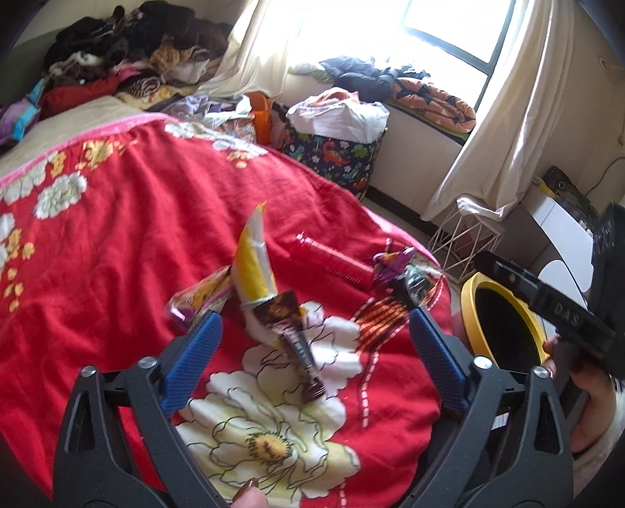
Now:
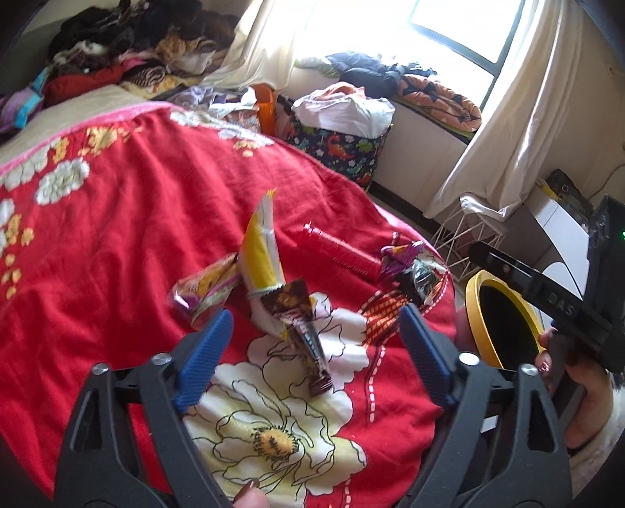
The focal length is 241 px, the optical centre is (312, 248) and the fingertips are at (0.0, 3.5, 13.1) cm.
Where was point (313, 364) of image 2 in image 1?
[305, 372]
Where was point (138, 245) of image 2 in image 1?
[135, 260]
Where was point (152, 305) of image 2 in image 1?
[150, 317]
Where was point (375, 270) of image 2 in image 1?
[367, 278]
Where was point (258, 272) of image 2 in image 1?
[250, 284]
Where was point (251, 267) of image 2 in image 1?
[243, 279]
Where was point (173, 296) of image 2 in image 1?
[170, 309]
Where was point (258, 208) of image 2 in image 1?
[248, 222]
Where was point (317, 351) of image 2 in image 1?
[309, 359]
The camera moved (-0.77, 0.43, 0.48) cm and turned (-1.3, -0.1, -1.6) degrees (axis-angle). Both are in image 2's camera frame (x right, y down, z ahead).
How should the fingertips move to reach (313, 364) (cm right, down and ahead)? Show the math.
In image 1: (305, 372)
Lens distortion: too large to triangulate
Estimated depth ≈ 14.7 cm
Right of the camera ≈ 0.1 cm
Down from the camera ≈ 7.7 cm
Offset = (right, down, depth) - fingertips = (0.1, 7.7, 14.7) - (0.0, 3.5, 13.1) = (0.1, 4.2, 1.6) cm
Between the fingers? no
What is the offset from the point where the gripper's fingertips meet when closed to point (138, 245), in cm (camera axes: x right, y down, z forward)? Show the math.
In image 1: (135, 260)
Lens distortion: too large to triangulate
Estimated depth ≈ 16.6 cm
Right of the camera ≈ -14.8 cm
Down from the camera ≈ -0.2 cm
Offset = (right, down, depth) - fingertips = (-14.8, -0.2, 16.6) - (0.0, 3.5, 13.1) = (-14.8, -3.7, 3.5) cm
Between the fingers? no
